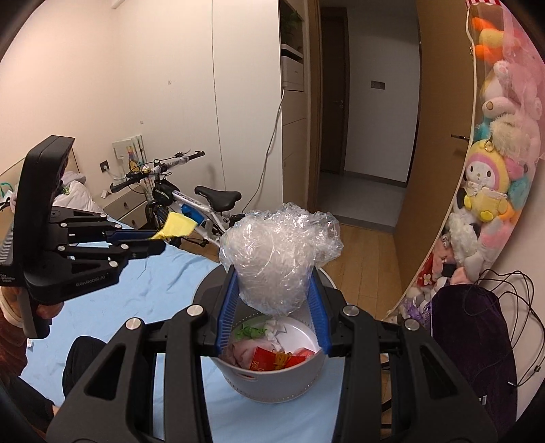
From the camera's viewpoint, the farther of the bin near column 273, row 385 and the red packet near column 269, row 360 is the red packet.
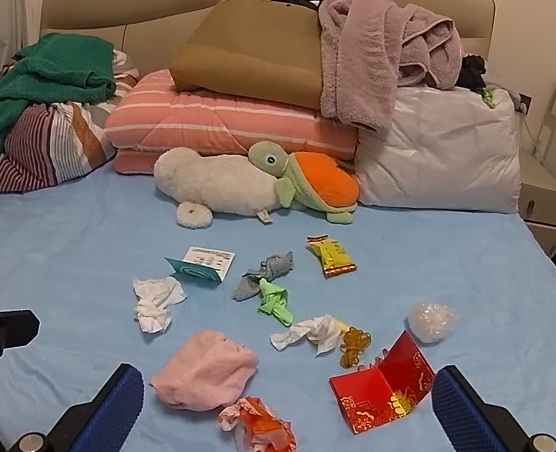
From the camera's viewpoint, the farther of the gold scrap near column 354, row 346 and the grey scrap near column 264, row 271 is the grey scrap.
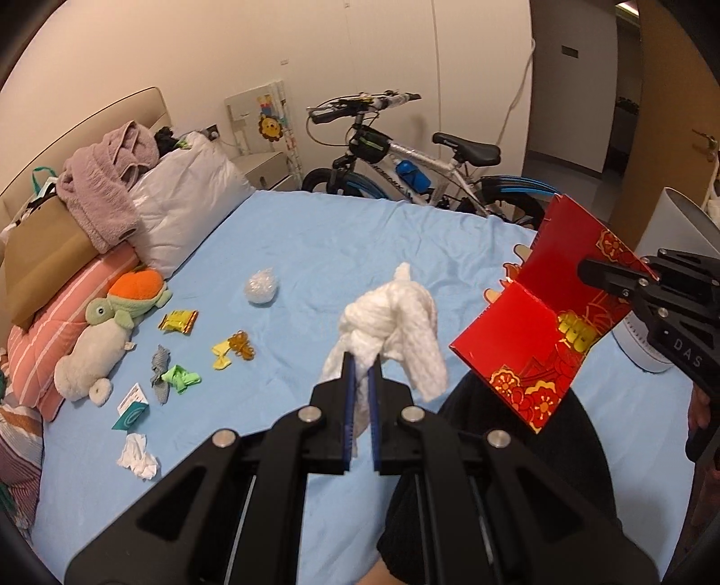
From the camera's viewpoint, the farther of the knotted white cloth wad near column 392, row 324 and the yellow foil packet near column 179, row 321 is the yellow foil packet.
